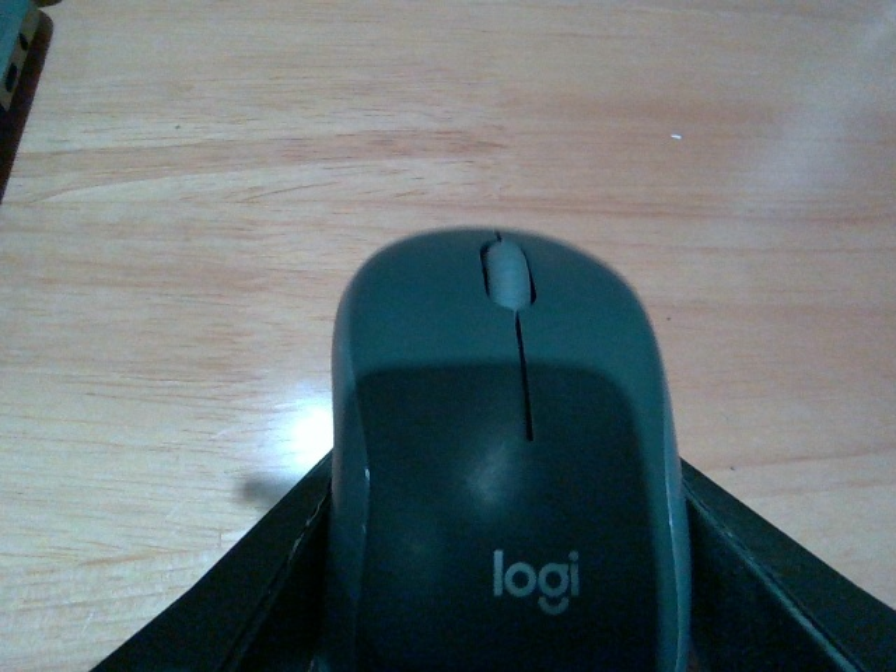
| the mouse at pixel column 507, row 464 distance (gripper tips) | 3 centimeters |
